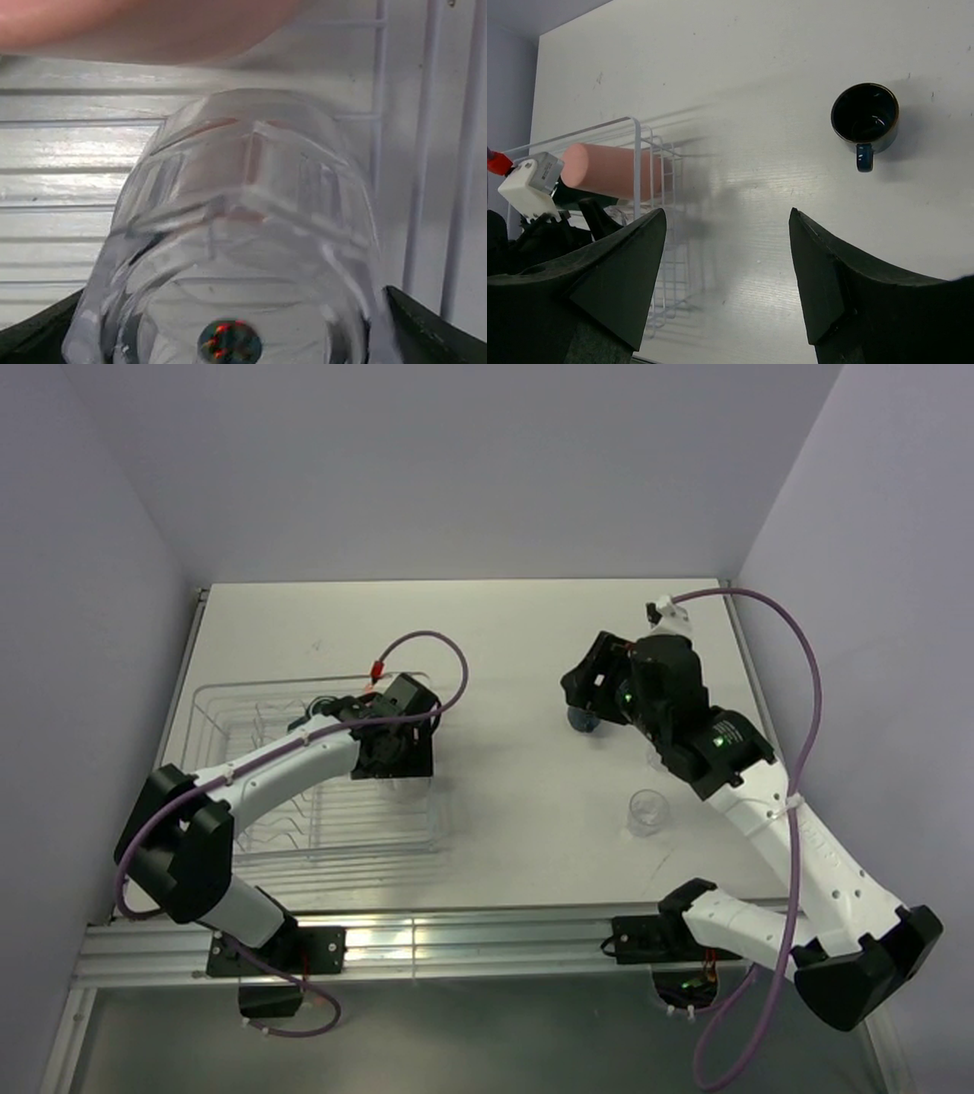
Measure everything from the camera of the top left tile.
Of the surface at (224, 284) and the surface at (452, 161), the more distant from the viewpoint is the surface at (452, 161).
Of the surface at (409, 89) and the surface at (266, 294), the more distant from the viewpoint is the surface at (409, 89).
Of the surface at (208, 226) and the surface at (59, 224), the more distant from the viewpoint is the surface at (59, 224).
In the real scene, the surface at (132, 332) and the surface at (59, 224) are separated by 12 cm, point to point.
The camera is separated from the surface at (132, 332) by 11 cm.
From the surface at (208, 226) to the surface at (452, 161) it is 13 cm.
